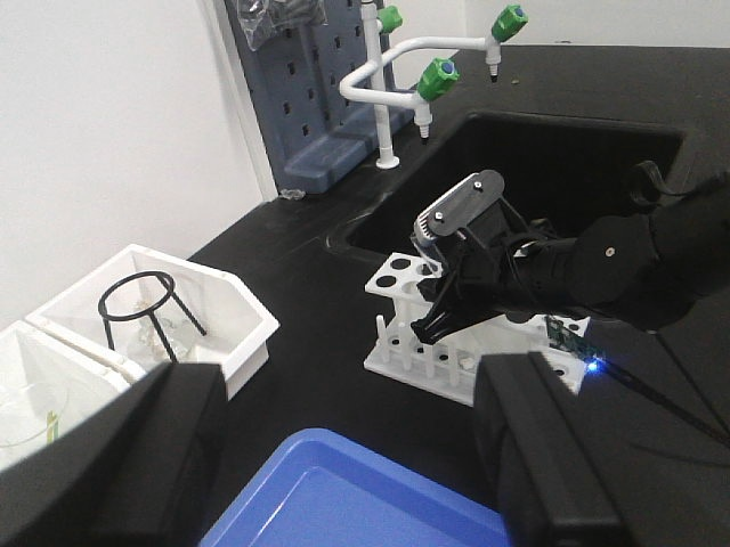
Estimate depth: the surface at [665, 290].
~34.2 centimeters.
How far away does the surface at [593, 299] sit from the point where this was shot?
~36.6 centimeters.
How much is the distance from the surface at [593, 299] to the surface at [665, 290]?
~4.1 centimeters.
